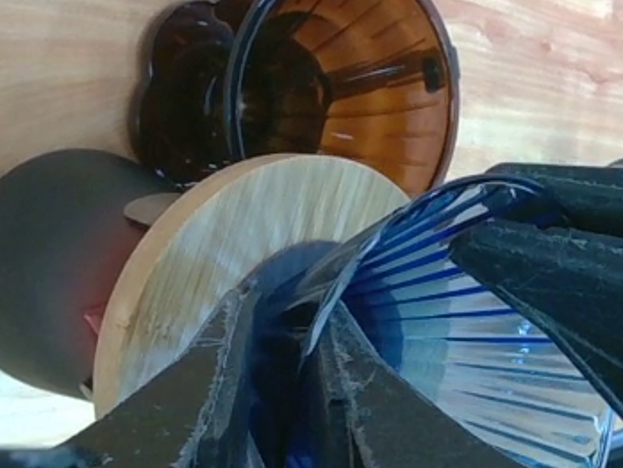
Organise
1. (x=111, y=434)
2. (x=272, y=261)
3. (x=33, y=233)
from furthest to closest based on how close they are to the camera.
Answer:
(x=33, y=233) → (x=272, y=261) → (x=111, y=434)

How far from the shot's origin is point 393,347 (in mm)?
198

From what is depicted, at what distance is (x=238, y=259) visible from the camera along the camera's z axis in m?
0.17

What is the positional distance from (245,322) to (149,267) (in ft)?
0.12

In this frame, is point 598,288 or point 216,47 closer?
point 598,288

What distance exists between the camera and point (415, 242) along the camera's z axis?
0.17m

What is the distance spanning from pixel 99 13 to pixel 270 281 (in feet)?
0.54

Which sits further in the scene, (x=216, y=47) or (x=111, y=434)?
(x=216, y=47)

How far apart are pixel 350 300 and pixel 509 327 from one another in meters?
0.04

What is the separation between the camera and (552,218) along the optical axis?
15.7 cm

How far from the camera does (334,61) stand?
1.031 feet

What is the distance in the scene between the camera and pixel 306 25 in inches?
11.64

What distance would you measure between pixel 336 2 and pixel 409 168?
0.227 ft

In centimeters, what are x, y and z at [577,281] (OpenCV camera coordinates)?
(4.9, 0.9, 14.5)

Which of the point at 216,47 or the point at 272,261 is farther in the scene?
the point at 216,47

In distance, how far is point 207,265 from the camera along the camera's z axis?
0.527 feet

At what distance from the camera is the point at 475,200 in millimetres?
157

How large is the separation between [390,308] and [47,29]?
16.8 cm

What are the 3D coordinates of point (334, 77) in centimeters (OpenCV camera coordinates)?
(0.9, -6.5, 31.9)

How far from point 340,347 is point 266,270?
0.06 m

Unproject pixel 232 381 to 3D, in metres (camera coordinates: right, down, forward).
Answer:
(-0.010, 0.019, 0.098)

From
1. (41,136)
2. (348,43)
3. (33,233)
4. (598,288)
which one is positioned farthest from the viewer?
(348,43)

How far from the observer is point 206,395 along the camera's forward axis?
0.303ft
